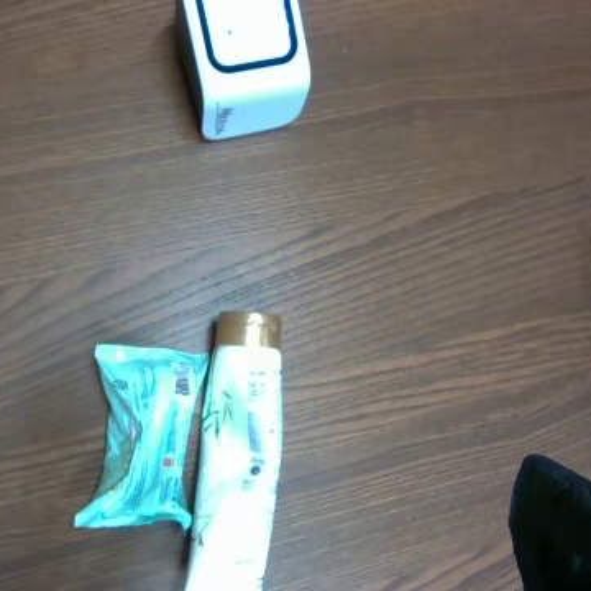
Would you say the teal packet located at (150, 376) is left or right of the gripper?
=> left
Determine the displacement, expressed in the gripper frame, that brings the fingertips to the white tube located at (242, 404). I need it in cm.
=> right by 1.3; down by 15.7; forward by 22.8
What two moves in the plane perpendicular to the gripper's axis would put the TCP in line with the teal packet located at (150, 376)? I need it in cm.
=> left by 5.3; down by 14.6
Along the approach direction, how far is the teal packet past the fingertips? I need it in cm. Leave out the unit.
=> 24.7
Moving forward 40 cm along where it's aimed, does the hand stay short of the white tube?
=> no
